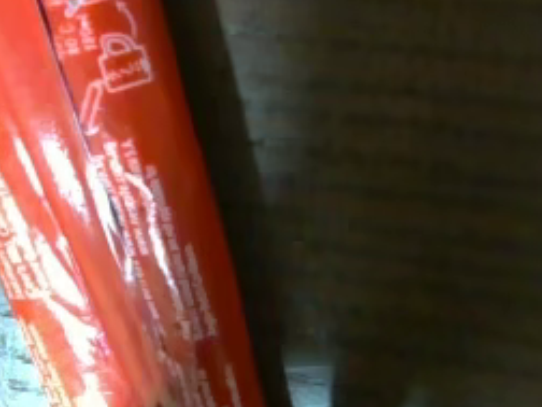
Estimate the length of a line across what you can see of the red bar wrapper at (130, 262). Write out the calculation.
Real size ≈ 2.7 cm
Endpoints: (13, 307), (220, 228)
Apparent size = √((220 - 13)² + (307 - 228)²) = 222 px
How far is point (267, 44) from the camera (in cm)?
7.6
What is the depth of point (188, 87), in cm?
8.0
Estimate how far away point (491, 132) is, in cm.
7.5
